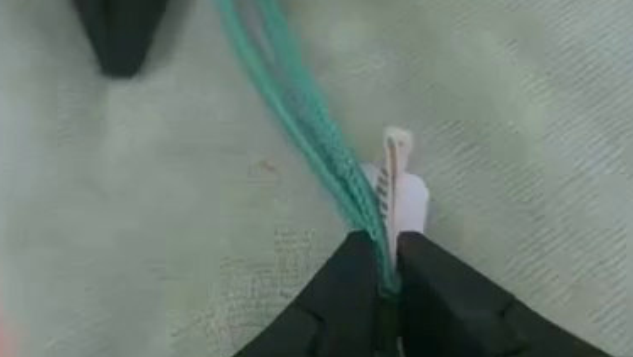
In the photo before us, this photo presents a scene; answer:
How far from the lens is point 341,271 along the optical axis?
0.086m

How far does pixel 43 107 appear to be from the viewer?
0.163 meters

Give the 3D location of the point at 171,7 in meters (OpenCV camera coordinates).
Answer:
(-0.044, -0.052, 0.166)

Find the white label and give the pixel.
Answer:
(391, 202)

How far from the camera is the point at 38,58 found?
0.551 ft

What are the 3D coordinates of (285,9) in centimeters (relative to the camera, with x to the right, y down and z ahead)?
(-0.9, -4.9, 15.9)

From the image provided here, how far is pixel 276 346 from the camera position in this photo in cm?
6.4

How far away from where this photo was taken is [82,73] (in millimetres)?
166

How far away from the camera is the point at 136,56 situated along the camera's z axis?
161 mm

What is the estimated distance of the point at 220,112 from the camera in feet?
0.507

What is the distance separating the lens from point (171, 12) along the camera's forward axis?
166 mm
